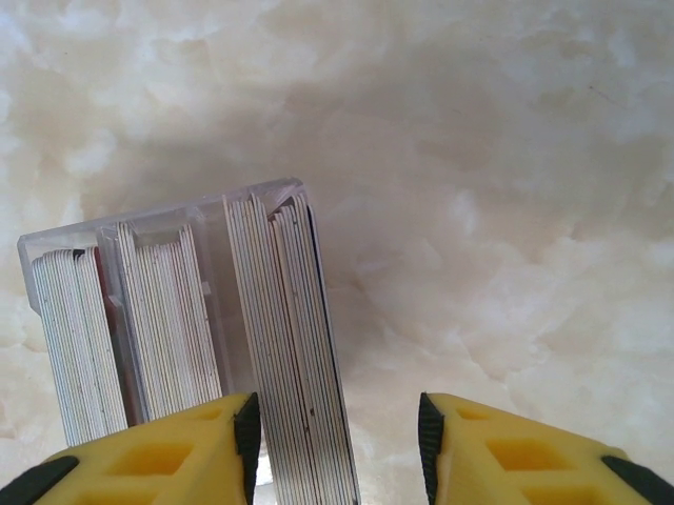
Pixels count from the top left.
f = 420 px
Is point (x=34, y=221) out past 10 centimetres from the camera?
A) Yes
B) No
A) Yes
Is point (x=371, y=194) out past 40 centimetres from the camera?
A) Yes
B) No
B) No
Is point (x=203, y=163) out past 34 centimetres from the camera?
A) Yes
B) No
B) No
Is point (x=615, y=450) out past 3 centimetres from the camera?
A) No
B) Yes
B) Yes
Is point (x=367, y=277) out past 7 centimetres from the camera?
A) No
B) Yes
B) Yes
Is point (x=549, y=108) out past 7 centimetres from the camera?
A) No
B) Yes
B) Yes
